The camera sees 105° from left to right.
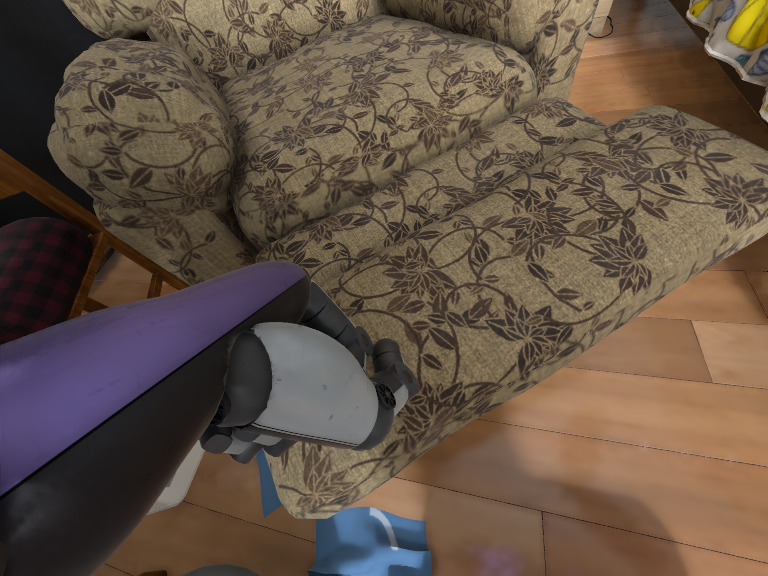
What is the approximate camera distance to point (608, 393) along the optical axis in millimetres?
621

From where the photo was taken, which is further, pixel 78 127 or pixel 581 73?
pixel 581 73

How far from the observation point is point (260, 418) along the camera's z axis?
118mm

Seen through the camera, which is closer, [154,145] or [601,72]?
[154,145]

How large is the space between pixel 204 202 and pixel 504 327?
1.496 ft

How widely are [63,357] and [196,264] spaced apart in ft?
1.655

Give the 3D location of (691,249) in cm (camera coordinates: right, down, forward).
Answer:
(34.1, -4.3, 32.5)

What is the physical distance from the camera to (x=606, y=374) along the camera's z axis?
0.640 metres

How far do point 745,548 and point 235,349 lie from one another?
0.834 metres

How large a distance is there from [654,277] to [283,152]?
515mm

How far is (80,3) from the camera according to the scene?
58.7 cm

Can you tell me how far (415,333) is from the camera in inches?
12.51

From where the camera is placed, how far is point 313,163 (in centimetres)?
45.3

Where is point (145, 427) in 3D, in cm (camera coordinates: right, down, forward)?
(-6.2, 3.6, 7.6)

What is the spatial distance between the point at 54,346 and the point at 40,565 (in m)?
0.047

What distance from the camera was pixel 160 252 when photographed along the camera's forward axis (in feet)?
1.529

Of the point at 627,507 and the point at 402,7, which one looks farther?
the point at 402,7

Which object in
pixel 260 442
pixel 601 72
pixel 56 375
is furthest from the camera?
pixel 601 72

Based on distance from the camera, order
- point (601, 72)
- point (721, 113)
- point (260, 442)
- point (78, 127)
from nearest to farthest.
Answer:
point (260, 442) < point (78, 127) < point (721, 113) < point (601, 72)

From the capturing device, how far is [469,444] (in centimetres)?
62.4

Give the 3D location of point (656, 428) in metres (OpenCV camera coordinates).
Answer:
(0.534, 0.275, 0.575)

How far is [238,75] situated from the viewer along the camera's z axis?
732 mm

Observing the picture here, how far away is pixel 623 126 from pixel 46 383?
23.25 inches
